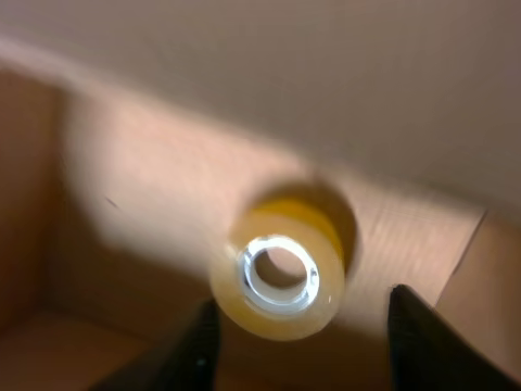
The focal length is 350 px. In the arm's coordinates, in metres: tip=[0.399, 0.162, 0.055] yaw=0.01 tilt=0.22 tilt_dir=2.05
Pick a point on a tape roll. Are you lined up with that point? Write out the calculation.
Tape roll: pixel (282, 314)
Where the gripper would land: (305, 253)
Offset right in the picture ≈ -0.009 m
Offset up in the picture ≈ -0.028 m
Picture right, in the arm's axes = (cos(yaw), sin(yaw)) = (cos(0.01), sin(0.01)) = (1.000, 0.010)
Picture up, in the arm's axes = (-sin(yaw), cos(yaw)) = (-0.010, 1.000)
Move = offset right × picture right + offset up × picture up = -0.009 × (1.000, 0.010) + (-0.028) × (-0.010, 1.000) = (-0.009, -0.028) m
Target = tip + move = (0.399, 0.162) + (-0.009, -0.028) = (0.390, 0.134) m
Distance to move = √((-0.009)² + (-0.028)²) = 0.029 m
Lined up (within 0.02 m)? 0.029 ≥ 0.02, so no
